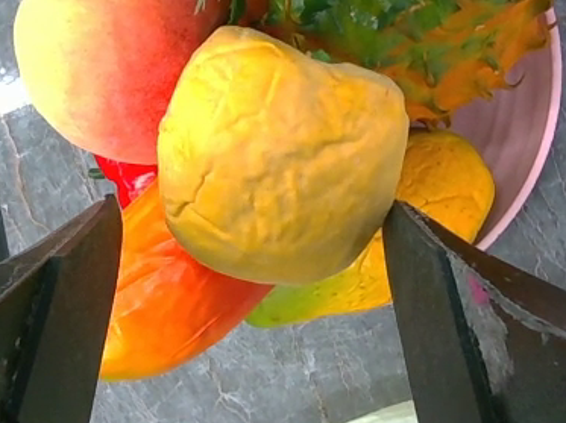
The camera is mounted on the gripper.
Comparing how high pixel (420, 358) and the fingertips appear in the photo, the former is lower.
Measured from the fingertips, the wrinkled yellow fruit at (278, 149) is 3 cm away.
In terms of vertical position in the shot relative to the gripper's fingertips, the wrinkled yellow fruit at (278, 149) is further up.
